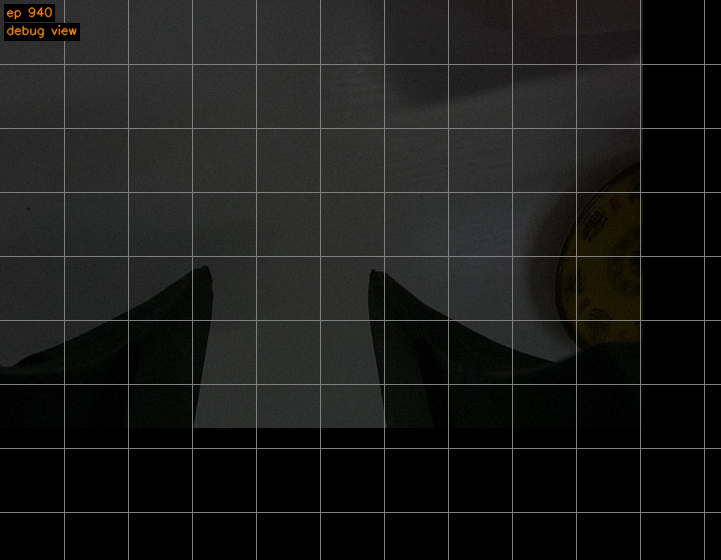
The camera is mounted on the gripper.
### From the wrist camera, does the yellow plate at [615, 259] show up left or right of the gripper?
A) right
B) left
A

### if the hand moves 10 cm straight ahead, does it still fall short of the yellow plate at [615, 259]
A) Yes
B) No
B

